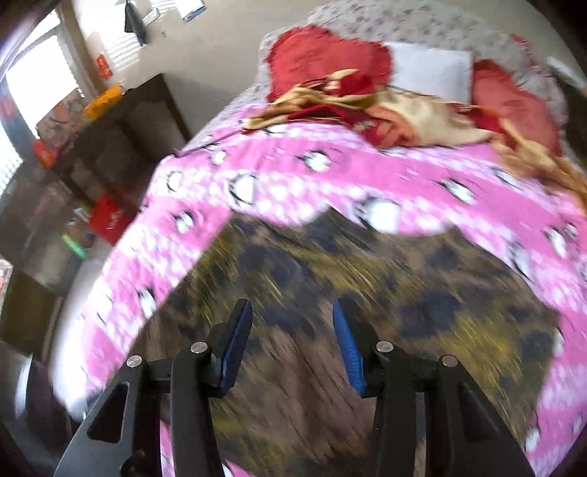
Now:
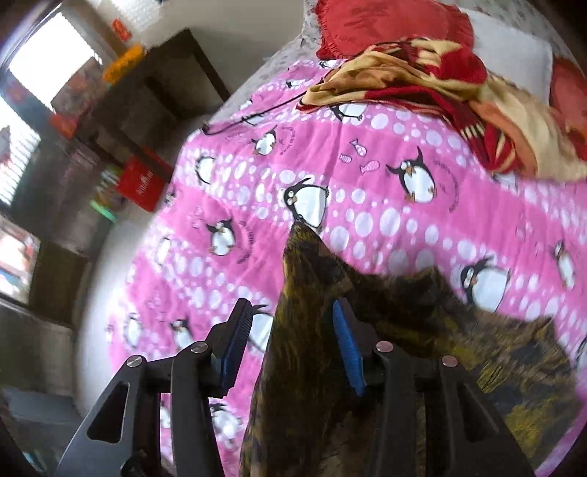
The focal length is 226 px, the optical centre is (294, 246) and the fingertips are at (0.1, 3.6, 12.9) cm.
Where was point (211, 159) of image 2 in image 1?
[178, 173]
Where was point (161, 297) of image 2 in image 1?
[132, 272]
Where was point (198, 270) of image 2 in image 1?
[164, 246]
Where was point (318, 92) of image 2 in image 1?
[254, 119]
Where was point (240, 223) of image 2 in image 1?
[198, 211]
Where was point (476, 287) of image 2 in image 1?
[369, 216]
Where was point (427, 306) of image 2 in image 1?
[327, 234]
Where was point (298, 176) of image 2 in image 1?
[238, 173]
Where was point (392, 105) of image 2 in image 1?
[304, 121]
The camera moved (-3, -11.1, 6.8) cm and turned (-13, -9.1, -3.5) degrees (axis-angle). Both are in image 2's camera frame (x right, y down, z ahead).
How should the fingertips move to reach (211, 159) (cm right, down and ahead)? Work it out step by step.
In image 1: (178, 173)
Lens distortion: too large to triangulate
Depth ≈ 30.1 cm
Right of the camera ≈ -12.3 cm
Down from the camera ≈ -12.8 cm
Offset = (right, down, depth) − fingertips = (-12.3, -12.8, 30.1) − (0.1, 3.6, 12.9) = (-12.4, -16.4, 17.2) cm
Between the fingers? no
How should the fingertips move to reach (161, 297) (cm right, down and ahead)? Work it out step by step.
In image 1: (132, 272)
Lens distortion: noticeable, but triangulation still works here
Corrected for the turn = (132, 272) rotated by (13, 9.1, 3.5) degrees = (181, 212)
Parallax in y = 212 − 297 = -85 px
Pixels from centre = 212 − 246 = -34 px
Depth = (focal length × move down − pixels from centre × move ahead) ÷ parallax = (226 × (-11.1) − (-34) × 6.8) ÷ (-85) = (-2508.6 − (-231.2)) ÷ (-85) = -2277.4 ÷ (-85) = 26.8 cm
Right of the camera ≈ -18.3 cm
Down from the camera ≈ 7.0 cm
Offset = (right, down, depth) − fingertips = (-18.3, 7.0, 26.8) − (0.1, 3.6, 12.9) = (-18.4, 3.4, 13.9) cm
Between the fingers? no
